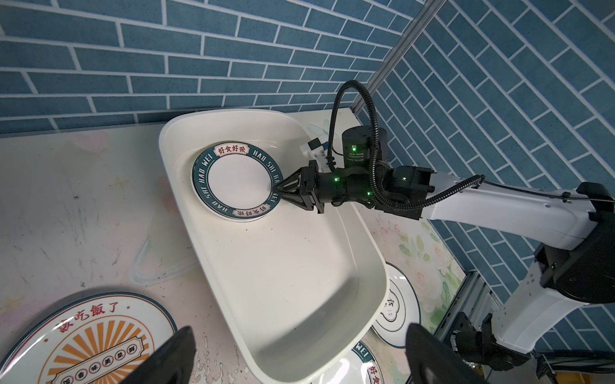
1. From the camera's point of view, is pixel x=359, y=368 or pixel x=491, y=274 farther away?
Pixel x=491, y=274
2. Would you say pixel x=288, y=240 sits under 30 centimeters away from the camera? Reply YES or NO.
NO
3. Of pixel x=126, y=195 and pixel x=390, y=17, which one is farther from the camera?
Pixel x=390, y=17
